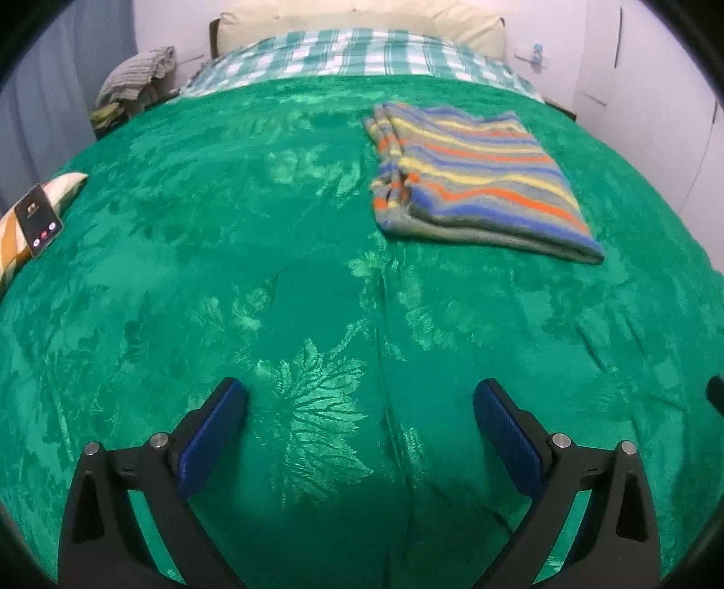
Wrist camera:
How far away does the striped garment seen at column 475, row 177 sit from the point where this was shot, in millimetres? Just the number. -> 200
Give me the direct distance from the green bedspread seen at column 281, row 272 to the striped garment seen at column 475, row 177. Measure in millimetres. Just the number. -> 171
For the log: distance between point column 392, row 396 and point column 376, row 313, in millimetres? Just the number. -> 43
The green bedspread seen at column 281, row 272 or point column 542, row 183, which one's closer? -> green bedspread seen at column 281, row 272
Determine the distance from point column 167, row 303 to point column 585, row 295. Measure in millimetres. Just the number. -> 274
